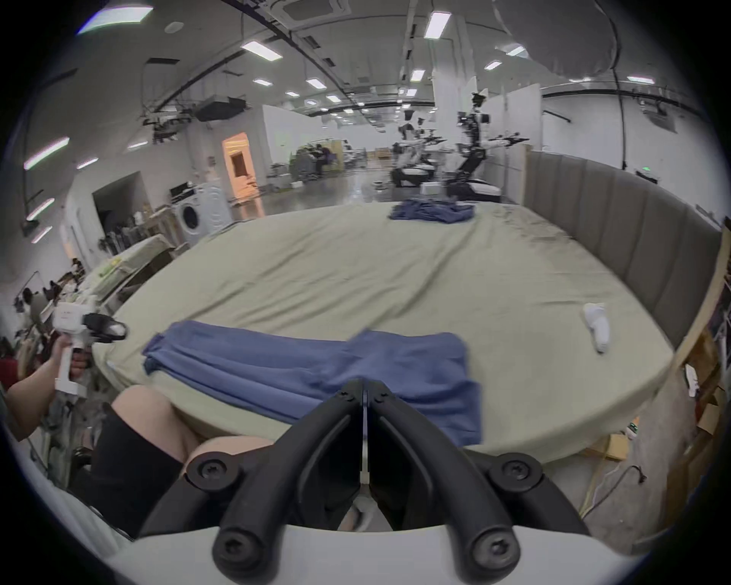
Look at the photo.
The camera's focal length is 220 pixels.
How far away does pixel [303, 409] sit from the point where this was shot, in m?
0.253 m
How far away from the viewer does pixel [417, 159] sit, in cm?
375.8 cm
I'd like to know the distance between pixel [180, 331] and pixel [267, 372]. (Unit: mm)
315 mm
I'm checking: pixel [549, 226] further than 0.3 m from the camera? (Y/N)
Y
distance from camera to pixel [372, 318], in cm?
39.3 cm
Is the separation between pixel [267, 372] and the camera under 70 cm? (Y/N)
Y
